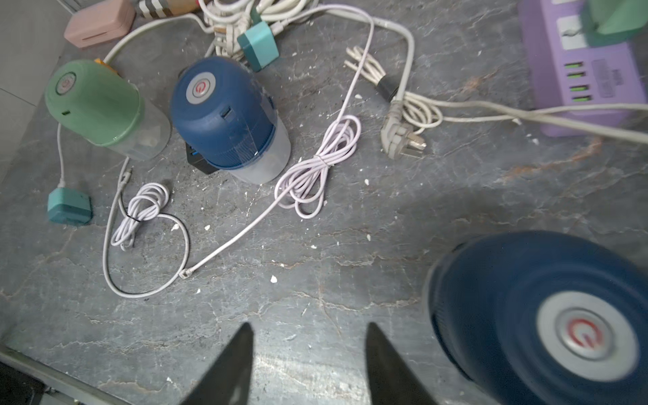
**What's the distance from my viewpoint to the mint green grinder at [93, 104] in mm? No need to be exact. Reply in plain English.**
Around 255 mm.

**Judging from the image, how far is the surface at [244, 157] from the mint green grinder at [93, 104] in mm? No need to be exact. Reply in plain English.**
It's about 196 mm.

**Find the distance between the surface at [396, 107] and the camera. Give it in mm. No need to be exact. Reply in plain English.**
Looks like 235 mm.

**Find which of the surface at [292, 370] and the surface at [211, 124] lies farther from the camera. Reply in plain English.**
The surface at [292, 370].

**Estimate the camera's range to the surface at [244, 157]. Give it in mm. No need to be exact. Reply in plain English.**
About 218 mm from the camera.

